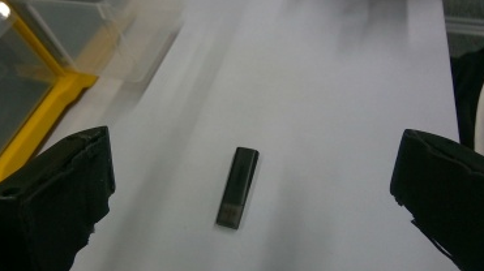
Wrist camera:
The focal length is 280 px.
width of the small flat black stick? Answer: 1.6cm
